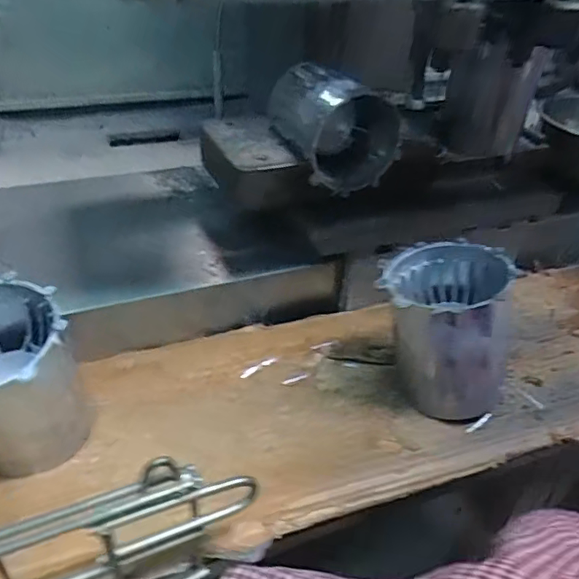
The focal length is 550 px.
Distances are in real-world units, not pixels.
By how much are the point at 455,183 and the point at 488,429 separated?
0.259 m

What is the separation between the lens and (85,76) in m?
1.126

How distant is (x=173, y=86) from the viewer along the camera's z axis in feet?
3.691

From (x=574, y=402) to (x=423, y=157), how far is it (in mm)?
269

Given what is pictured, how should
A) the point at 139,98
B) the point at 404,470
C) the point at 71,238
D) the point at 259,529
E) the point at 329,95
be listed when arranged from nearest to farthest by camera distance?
the point at 259,529
the point at 404,470
the point at 329,95
the point at 71,238
the point at 139,98

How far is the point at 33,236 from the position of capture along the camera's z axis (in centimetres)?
53.0

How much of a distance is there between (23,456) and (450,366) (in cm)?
30.6

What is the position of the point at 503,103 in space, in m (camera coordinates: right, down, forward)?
(0.218, -0.189, 0.560)

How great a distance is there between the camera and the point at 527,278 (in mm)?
602

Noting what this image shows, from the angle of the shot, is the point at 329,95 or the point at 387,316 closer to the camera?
the point at 329,95

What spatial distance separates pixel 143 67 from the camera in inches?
42.23

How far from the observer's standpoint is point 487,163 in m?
0.586

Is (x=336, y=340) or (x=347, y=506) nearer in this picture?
(x=347, y=506)

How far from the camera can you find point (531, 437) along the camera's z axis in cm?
42.9

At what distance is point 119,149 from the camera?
3.328ft

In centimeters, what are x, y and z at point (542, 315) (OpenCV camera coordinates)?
(25.7, 2.6, 55.9)

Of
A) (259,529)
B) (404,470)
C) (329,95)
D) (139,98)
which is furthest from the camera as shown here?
(139,98)

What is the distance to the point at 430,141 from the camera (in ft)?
1.855

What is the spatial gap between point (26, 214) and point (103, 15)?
56.5 cm

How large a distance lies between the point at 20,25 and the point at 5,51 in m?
0.085

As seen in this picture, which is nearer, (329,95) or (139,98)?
(329,95)

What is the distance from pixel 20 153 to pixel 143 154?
20.7cm

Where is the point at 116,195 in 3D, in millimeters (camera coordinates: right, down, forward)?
(-194, -106, 617)
